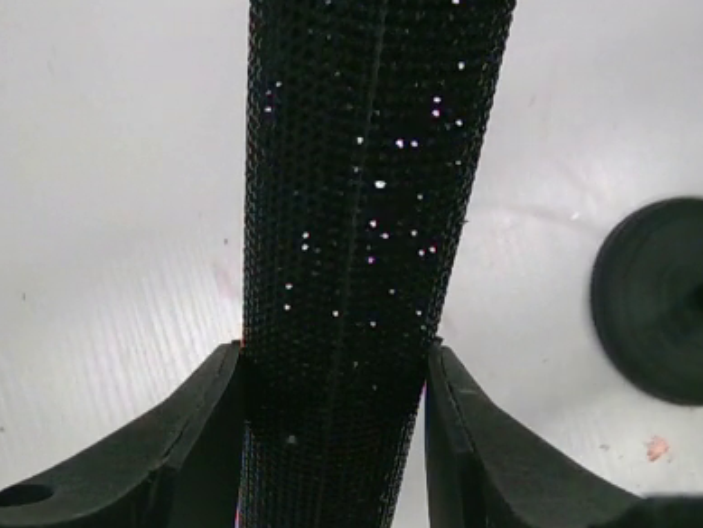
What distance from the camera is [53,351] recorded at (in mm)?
346

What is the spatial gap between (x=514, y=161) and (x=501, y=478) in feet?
1.040

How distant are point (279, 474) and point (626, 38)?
0.347 m

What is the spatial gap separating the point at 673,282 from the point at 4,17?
1.215 ft

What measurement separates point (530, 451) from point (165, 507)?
0.045 metres

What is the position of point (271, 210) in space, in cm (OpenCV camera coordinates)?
(-1.2, -0.8, 10.9)

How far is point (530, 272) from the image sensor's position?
0.370 meters

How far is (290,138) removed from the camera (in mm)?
101

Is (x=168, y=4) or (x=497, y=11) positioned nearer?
(x=497, y=11)

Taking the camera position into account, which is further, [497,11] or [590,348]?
[590,348]

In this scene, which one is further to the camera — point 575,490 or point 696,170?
point 696,170

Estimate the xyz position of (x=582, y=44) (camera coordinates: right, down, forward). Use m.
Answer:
(0.129, -0.122, 0.391)

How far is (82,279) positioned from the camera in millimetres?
352

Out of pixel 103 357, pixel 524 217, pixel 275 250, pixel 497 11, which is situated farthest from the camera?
pixel 524 217

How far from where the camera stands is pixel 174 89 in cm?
36.9

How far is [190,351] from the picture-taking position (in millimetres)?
351

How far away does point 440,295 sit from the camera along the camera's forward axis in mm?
124

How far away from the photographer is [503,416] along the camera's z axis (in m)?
0.102

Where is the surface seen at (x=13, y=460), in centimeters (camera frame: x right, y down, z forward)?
(-16.1, 9.4, 33.8)

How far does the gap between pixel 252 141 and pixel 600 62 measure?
1.099 feet

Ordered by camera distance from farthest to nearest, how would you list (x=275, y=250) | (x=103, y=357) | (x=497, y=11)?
(x=103, y=357)
(x=275, y=250)
(x=497, y=11)

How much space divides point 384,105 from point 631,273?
0.302m

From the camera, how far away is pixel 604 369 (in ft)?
1.197
